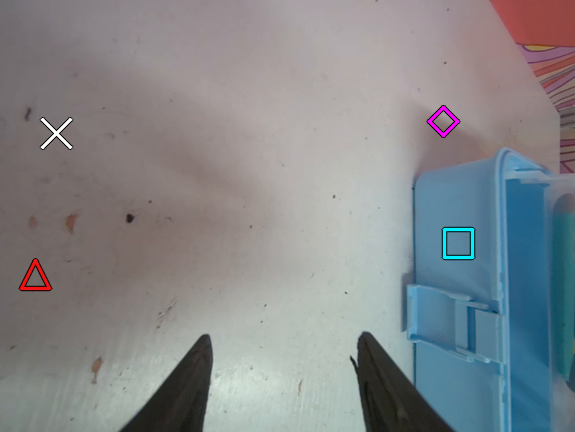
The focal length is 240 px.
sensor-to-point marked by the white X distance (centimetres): 10.4
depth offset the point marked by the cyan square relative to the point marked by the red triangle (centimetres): 10.5
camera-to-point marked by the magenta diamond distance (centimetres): 28.4
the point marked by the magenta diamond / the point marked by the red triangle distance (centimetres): 36.6
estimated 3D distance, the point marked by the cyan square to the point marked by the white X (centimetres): 27.3
